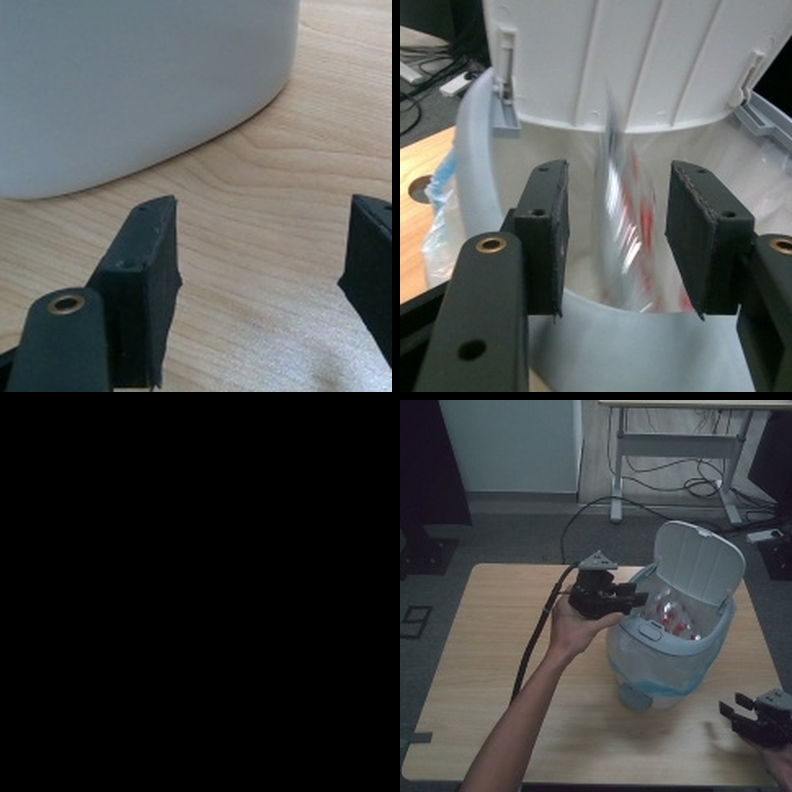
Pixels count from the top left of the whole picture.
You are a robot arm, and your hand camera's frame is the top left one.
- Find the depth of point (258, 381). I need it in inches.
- 5.0 inches
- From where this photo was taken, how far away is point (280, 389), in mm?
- 126 millimeters
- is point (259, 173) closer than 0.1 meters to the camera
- no
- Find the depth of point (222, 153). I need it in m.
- 0.194 meters
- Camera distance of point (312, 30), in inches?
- 9.8 inches
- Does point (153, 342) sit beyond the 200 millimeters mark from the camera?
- no
